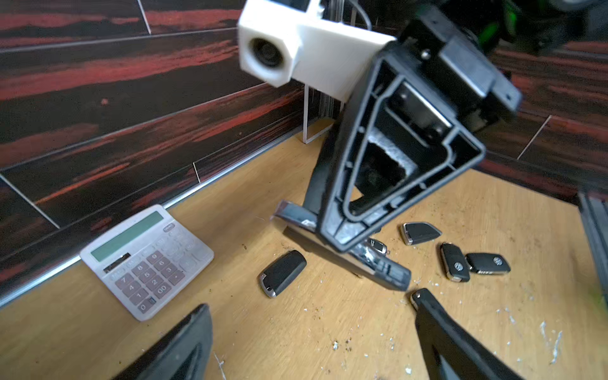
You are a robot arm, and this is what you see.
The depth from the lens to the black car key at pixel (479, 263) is 14 inches.
